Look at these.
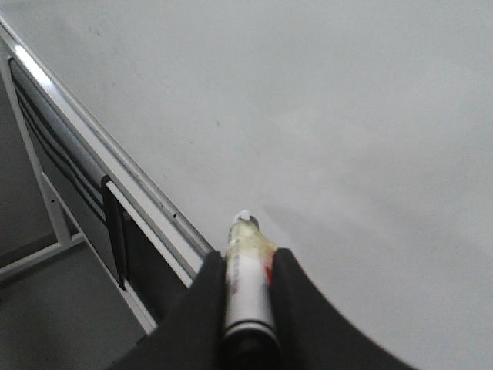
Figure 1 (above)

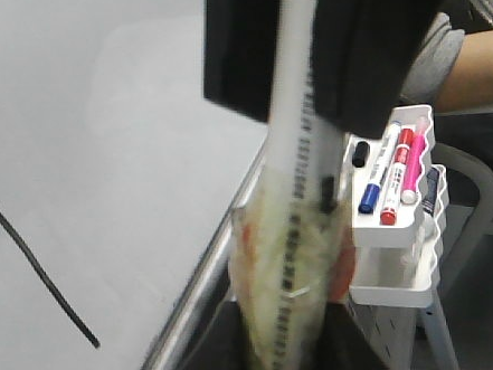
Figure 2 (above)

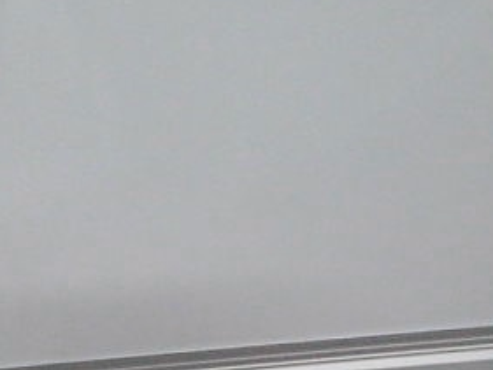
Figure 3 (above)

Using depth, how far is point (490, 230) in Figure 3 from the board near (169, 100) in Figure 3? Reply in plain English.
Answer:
Straight line: 4.0 inches.
